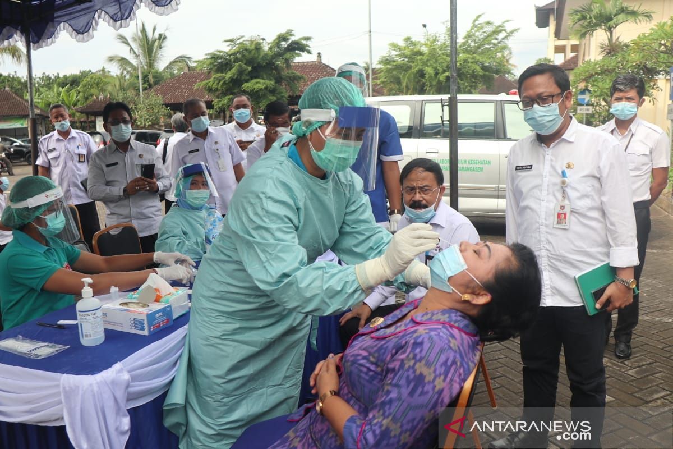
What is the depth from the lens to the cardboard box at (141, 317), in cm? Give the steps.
Edges: (101, 312), (173, 321)
True size parallel to the image plane ≈ 29.7 cm
Apparent size = √((173 - 101)² + (321 - 312)²) = 73 px
Focal length ≈ 530 px
Depth = focal length × true size / apparent size = 530 × 29.7 / 73 = 215.6 cm
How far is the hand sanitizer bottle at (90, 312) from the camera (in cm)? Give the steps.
Edges: (85, 277), (92, 346)
True size parallel to the image plane ≈ 26.6 cm
Apparent size = √((92 - 85)² + (346 - 277)²) = 69 px
Depth = focal length × true size / apparent size = 530 × 26.6 / 69 = 204.3 cm
